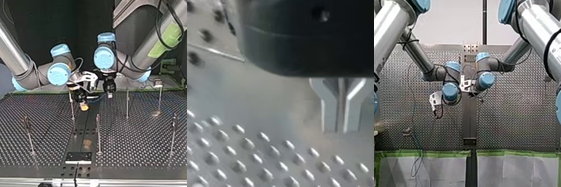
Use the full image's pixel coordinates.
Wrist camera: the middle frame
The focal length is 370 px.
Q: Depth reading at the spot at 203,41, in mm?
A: 344mm
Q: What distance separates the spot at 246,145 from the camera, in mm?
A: 280mm
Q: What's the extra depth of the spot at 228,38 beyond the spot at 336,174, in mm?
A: 75mm
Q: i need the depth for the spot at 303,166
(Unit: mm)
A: 276mm
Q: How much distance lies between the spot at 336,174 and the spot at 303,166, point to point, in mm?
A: 26mm
